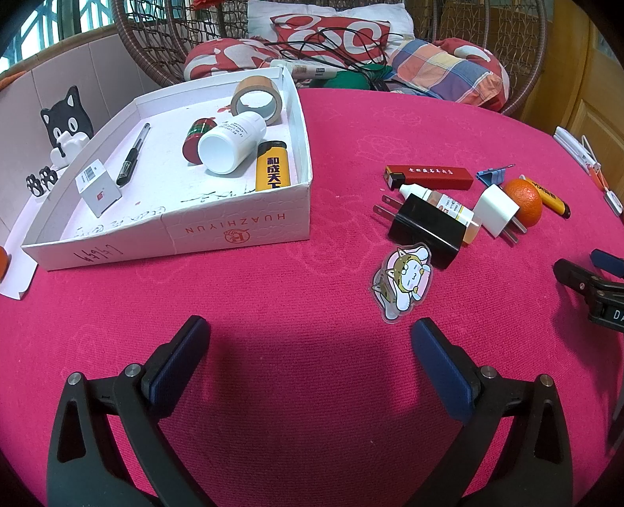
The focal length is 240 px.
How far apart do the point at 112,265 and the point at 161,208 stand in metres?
0.06

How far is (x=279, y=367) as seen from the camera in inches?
4.03

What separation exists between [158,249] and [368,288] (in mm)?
123

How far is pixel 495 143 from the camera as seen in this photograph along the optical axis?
0.797 ft

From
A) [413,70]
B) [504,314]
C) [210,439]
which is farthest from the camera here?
[413,70]

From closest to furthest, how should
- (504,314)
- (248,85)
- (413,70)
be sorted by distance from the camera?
(504,314) < (248,85) < (413,70)

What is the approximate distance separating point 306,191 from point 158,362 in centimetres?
9.4

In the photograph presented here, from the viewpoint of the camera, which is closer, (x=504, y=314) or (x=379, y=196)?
(x=504, y=314)

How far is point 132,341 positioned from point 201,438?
66 millimetres

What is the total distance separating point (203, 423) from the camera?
0.08 m

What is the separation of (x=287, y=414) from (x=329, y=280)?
0.234 feet

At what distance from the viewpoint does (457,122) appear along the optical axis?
0.873ft

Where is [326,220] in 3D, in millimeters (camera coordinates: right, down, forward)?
(9, -21, 154)

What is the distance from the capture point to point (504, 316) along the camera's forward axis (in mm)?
112

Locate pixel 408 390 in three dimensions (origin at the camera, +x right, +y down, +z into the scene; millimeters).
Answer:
(45, 64, 95)

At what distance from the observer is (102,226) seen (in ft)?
0.49

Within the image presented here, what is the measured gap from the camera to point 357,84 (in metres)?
0.37

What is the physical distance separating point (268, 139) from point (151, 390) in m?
0.22

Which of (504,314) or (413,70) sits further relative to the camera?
(413,70)

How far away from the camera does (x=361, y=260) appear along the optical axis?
0.14m

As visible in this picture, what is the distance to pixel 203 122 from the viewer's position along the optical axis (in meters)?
0.18

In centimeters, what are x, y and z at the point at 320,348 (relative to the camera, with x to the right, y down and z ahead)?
(0.4, 4.4, 10.8)

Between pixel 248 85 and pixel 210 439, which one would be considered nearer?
pixel 210 439
